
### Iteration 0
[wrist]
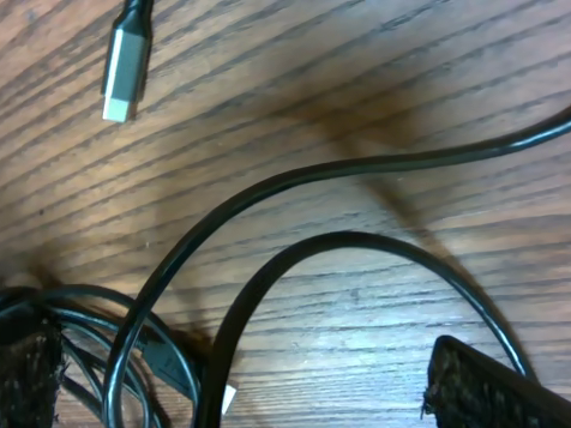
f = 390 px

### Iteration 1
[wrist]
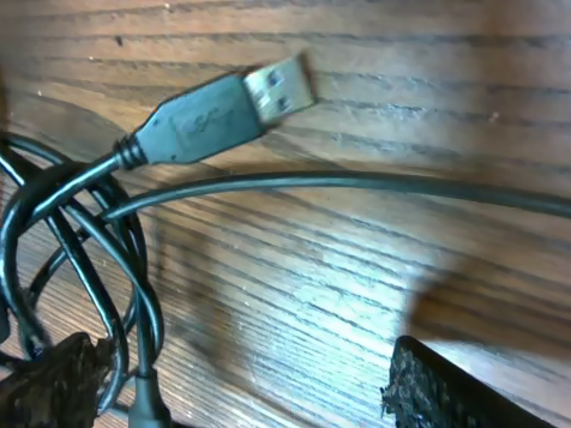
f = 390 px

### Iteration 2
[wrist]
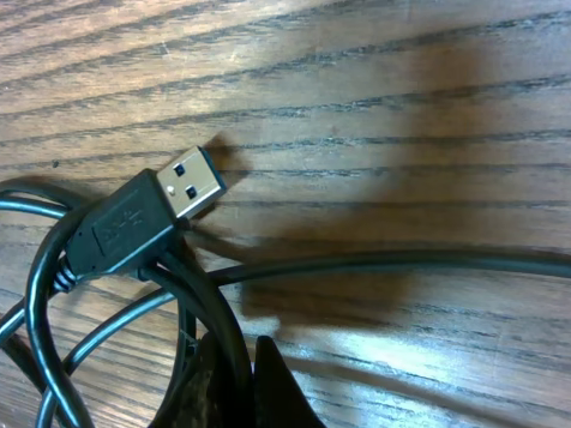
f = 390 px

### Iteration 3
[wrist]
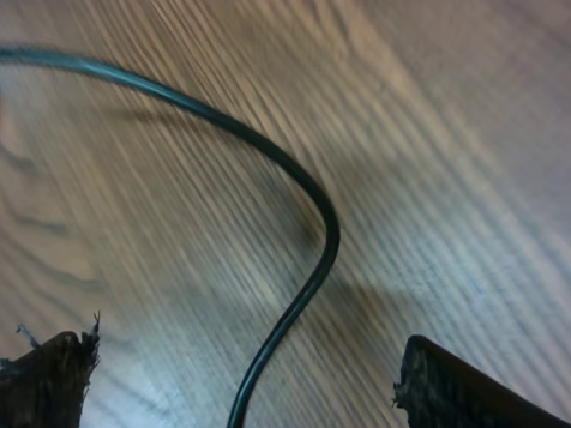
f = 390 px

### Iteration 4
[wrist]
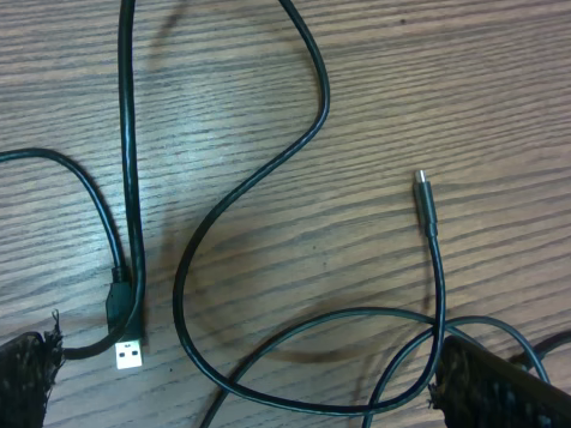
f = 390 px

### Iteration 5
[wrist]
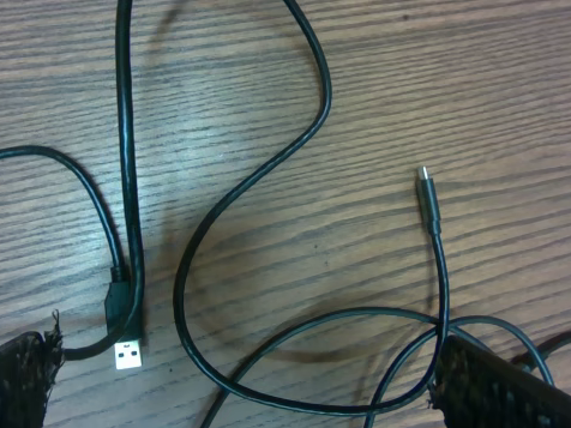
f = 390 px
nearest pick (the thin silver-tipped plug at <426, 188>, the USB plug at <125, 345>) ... the USB plug
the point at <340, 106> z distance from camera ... 8 inches
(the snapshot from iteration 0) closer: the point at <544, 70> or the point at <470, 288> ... the point at <544, 70>
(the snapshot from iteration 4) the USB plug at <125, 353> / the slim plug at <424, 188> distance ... 7 inches
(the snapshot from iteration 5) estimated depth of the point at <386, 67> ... 8 inches
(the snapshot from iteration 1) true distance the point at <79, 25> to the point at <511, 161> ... 5 inches
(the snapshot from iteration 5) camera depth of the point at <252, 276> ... 8 inches
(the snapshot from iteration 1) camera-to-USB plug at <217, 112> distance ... 4 inches
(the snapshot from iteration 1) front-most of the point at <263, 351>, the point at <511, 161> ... the point at <511, 161>
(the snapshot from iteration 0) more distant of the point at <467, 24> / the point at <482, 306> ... the point at <482, 306>
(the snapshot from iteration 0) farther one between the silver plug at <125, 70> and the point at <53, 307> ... the point at <53, 307>
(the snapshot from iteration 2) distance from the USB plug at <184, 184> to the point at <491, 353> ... 3 inches
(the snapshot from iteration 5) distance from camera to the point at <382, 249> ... 8 inches
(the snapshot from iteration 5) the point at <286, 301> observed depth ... 8 inches
